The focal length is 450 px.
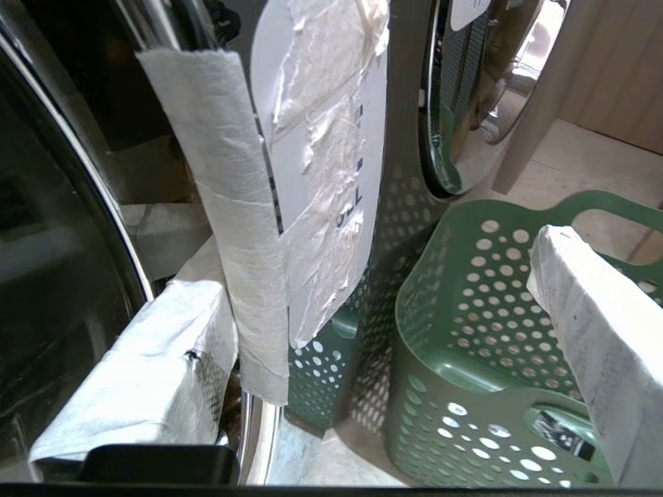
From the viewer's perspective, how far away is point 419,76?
13.79 inches

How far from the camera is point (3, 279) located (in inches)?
7.61

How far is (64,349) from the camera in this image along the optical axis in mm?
227

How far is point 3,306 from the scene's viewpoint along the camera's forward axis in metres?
0.196

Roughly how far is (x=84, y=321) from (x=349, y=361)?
0.280 metres

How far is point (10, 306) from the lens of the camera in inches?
7.84

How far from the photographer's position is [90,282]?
227 millimetres

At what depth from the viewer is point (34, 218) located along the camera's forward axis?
0.645ft

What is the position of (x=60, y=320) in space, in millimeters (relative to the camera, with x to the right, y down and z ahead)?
(-129, 35, 220)

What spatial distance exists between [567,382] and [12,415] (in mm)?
633

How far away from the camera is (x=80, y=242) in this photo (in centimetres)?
21.7

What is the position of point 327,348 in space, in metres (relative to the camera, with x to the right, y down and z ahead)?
(-0.004, 0.101, 0.454)

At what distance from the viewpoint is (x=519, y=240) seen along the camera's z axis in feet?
1.750

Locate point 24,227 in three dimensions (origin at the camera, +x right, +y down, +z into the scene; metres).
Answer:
(-0.128, -0.009, 0.194)
